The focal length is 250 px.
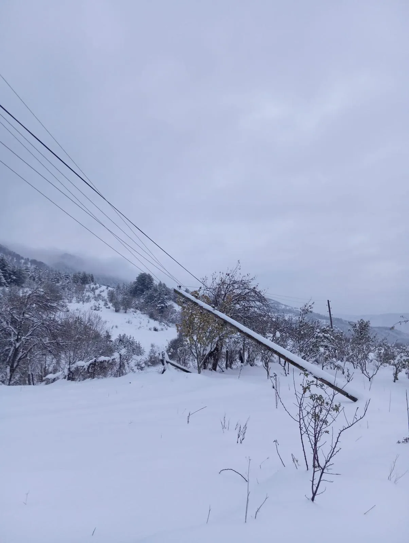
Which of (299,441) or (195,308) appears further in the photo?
(195,308)

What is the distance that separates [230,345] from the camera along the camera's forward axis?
12.0 metres

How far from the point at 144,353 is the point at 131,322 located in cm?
1528

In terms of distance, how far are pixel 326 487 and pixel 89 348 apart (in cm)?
2560

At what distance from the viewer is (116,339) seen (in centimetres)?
3422

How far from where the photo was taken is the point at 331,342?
12805 mm

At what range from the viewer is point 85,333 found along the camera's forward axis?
78.4 ft

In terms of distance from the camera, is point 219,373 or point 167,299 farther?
point 167,299

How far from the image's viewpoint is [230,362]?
43.3ft

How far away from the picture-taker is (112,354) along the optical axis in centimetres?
2734

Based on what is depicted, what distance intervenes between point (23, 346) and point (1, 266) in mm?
30771

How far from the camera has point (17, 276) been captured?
41406 millimetres

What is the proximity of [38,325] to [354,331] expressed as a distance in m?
19.3

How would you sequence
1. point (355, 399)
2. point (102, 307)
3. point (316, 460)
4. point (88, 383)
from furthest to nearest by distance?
point (102, 307) → point (88, 383) → point (355, 399) → point (316, 460)

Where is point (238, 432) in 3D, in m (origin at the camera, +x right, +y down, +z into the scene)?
(0.48, 2.26, 3.57)

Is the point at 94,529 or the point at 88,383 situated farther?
the point at 88,383

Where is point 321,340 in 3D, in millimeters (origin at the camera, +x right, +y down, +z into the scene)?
(5620, 3313, 12258)

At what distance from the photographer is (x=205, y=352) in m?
10.0

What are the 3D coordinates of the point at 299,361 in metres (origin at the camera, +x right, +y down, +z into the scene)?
(2.36, 2.25, 6.35)

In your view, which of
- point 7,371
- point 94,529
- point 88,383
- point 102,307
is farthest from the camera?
point 102,307

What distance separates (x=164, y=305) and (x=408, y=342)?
5031cm

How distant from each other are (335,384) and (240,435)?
3.19 metres

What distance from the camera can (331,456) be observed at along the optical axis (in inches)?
81.7
